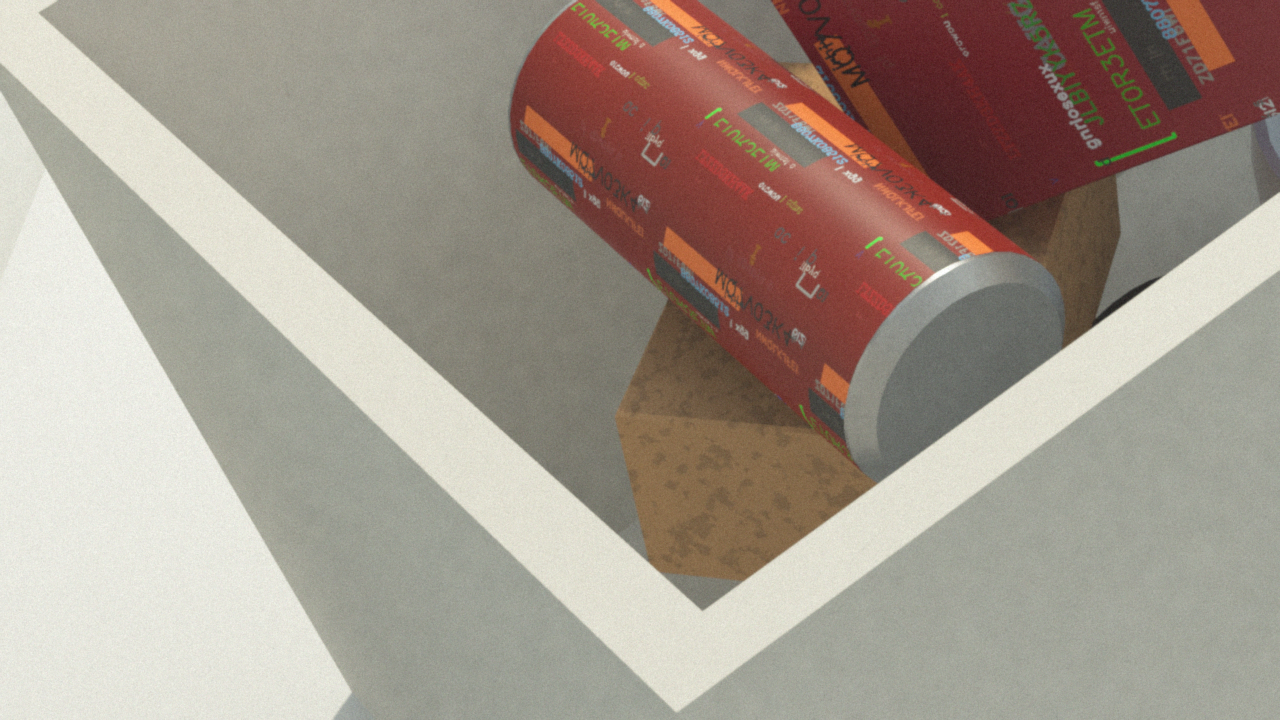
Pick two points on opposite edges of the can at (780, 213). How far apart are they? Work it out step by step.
Real size ≈ 5.2 cm
Edges: (688, 316), (859, 125)
Apparent size = √((859 - 688)² + (316 - 125)²) = 256 px
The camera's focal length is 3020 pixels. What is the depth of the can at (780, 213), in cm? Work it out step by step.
Distance from the camera = focal length · real size / apparent size = 3020 · 5.2 / 256 = 61.3 cm
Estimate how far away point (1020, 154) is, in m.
0.635
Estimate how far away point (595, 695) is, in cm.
47.7
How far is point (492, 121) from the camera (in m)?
0.721
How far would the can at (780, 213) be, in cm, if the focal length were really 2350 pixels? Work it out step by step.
Distance from the camera = focal length · real size / apparent size = 2350 · 5.2 / 256 = 47.7 cm
